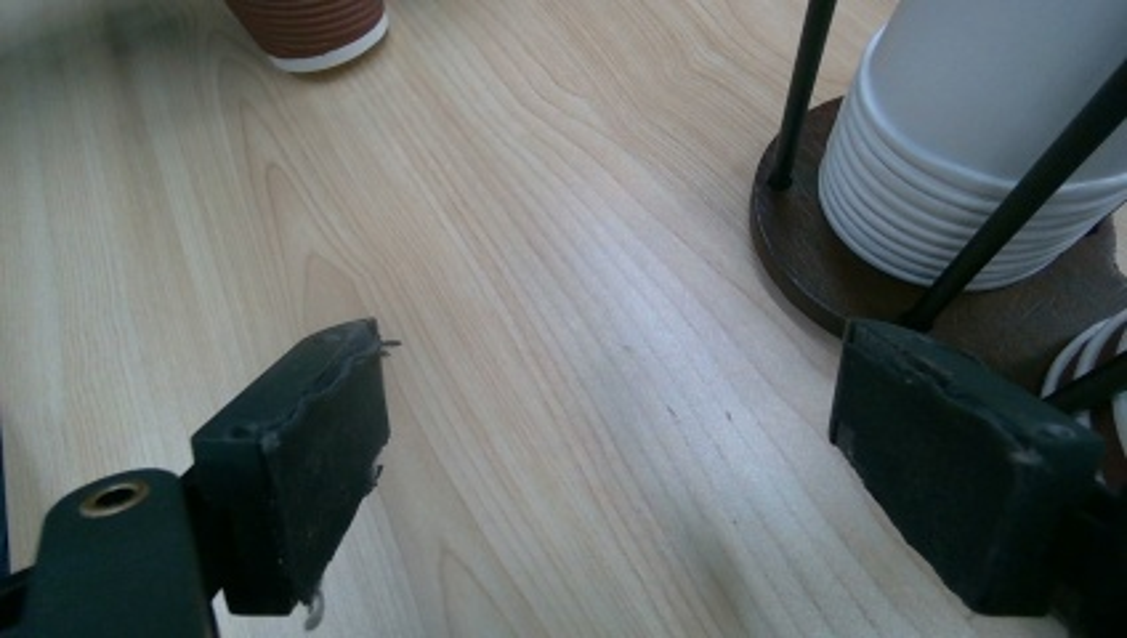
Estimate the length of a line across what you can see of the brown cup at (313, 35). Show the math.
Actual size ≈ 5.7 cm
Opposite edges: (251, 35), (381, 35)
Size in the image = 381 - 251 = 130 px
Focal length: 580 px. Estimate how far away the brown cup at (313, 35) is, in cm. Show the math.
Distance from the camera = focal length × actual size / size in the image = 580 × 5.7 / 130 = 25.4 cm
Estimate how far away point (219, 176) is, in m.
0.254
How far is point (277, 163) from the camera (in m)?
0.253
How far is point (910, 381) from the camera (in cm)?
7.8
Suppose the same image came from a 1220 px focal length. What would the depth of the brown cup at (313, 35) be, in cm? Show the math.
Distance from the camera = focal length × actual size / size in the image = 1220 × 5.7 / 130 = 53.5 cm
